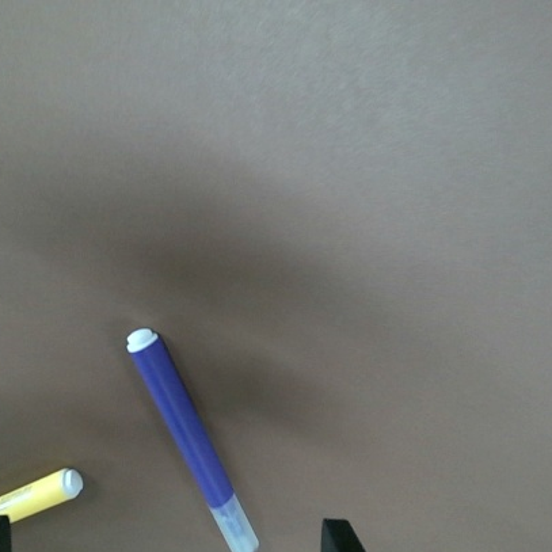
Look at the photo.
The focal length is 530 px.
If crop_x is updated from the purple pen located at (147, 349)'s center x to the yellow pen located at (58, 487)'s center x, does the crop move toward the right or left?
Left

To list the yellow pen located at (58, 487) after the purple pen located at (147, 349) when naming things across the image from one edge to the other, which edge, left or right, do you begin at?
Right

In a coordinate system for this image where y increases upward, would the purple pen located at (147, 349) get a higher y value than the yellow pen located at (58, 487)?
Yes

